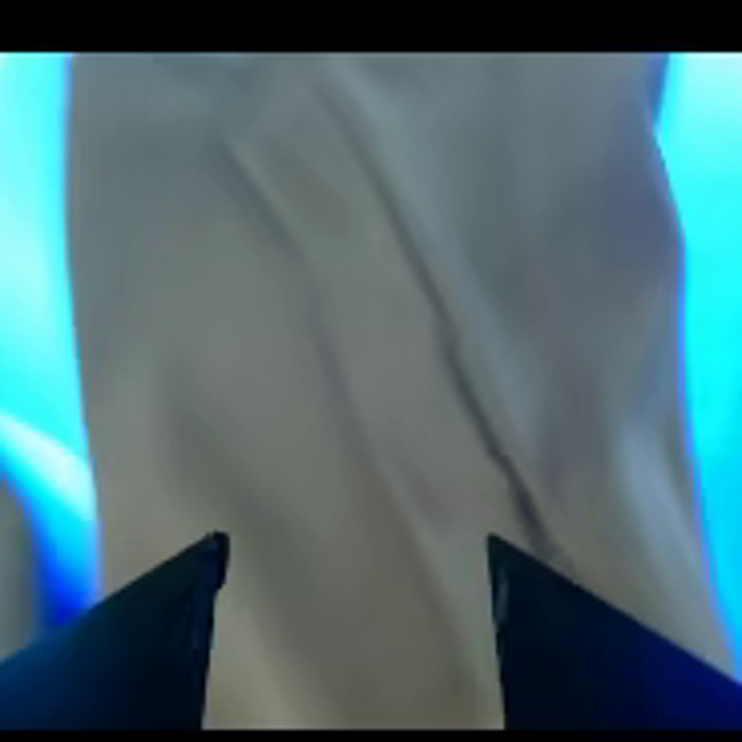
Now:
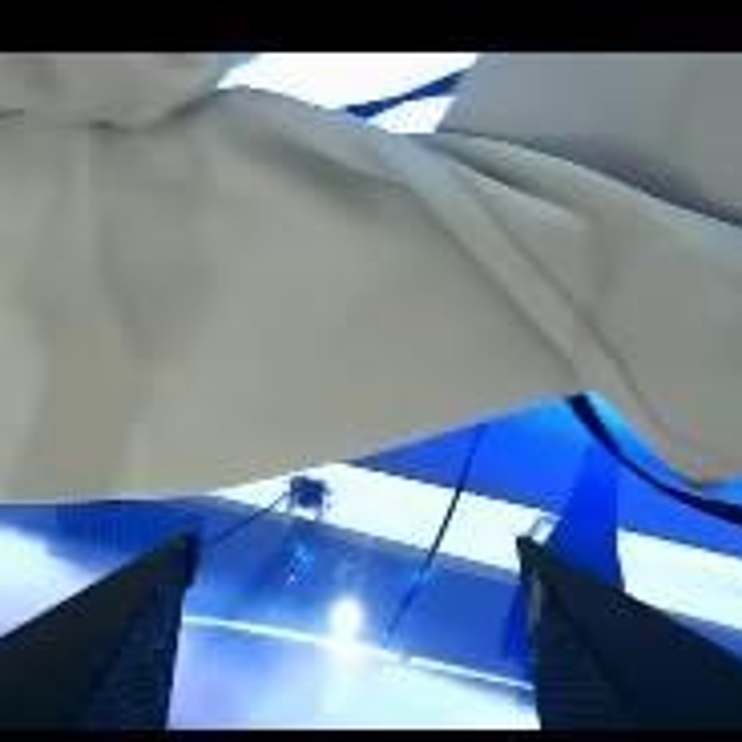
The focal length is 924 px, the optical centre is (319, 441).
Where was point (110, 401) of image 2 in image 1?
out of view
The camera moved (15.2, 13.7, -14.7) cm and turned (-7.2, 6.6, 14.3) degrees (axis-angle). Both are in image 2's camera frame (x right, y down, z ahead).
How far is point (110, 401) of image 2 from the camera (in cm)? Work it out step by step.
Match in image 1: out of view, so can't triangulate
Depth ≈ 39.2 cm
